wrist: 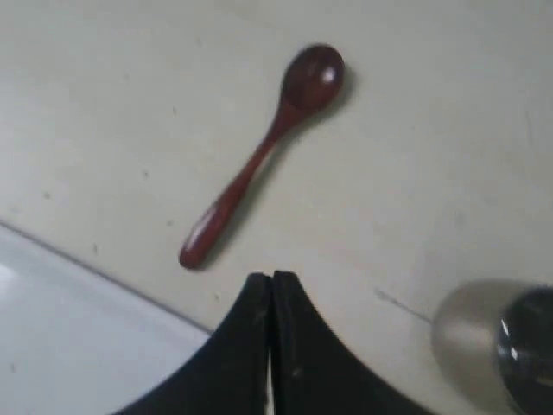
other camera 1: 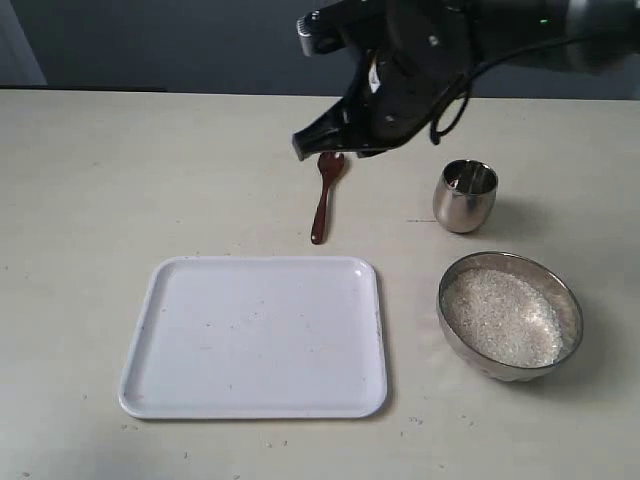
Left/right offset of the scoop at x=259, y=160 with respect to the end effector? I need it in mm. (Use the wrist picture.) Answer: left 8 millimeters
